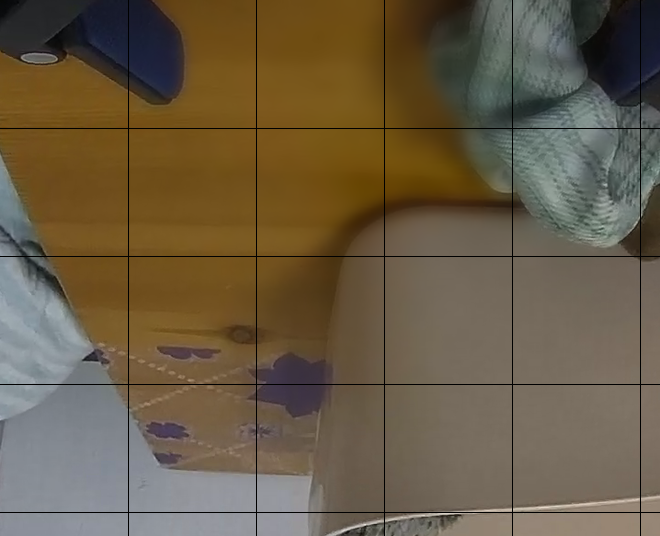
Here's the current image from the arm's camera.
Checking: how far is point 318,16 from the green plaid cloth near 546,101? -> It's about 3.2 inches.
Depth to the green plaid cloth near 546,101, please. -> The depth is 5.3 inches.
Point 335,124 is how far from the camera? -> 8.7 inches.
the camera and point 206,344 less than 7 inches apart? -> No.
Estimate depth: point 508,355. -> About 7.8 inches from the camera.
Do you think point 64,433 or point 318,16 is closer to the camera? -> I'd say point 318,16.
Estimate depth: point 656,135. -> The depth is 5.5 inches.
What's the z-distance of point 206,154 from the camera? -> 9.2 inches.
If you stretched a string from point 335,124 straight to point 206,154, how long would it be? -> Around 1.8 inches.
